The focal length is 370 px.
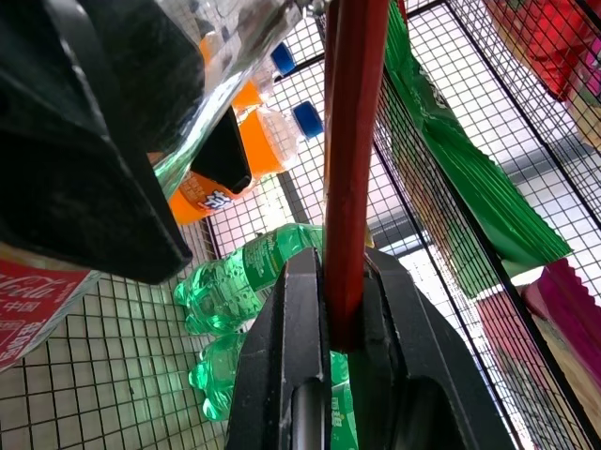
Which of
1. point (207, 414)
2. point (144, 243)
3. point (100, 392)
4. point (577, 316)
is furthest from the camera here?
point (207, 414)

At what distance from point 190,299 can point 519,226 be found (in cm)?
24.6

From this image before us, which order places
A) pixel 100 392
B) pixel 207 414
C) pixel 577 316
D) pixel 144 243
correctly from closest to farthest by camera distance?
pixel 144 243, pixel 577 316, pixel 100 392, pixel 207 414

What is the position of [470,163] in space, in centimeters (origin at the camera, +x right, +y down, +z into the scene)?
(7.7, -2.6, 16.4)

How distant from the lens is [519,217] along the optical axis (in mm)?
149

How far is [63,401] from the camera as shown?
181 mm

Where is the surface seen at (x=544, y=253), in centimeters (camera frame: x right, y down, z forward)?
(9.5, 1.2, 14.1)

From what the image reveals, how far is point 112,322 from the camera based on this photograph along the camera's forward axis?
0.234 m

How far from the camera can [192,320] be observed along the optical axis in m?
0.306

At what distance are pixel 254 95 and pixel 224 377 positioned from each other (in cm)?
26.1

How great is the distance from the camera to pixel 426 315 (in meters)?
0.069

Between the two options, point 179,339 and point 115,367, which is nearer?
point 115,367

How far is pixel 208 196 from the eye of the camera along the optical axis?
326mm

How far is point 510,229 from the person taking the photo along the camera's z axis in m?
0.151

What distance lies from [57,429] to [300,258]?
0.167 m

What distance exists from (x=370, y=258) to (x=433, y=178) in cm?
12.3

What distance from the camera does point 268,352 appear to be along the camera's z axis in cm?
6.4

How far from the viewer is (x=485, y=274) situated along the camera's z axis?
174mm

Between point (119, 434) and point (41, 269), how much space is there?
18.4cm

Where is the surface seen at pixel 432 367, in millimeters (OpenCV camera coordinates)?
(22, 24, 60)

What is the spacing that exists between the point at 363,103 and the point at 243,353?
49 mm

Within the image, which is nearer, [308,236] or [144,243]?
[144,243]

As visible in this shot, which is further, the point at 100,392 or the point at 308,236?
the point at 308,236
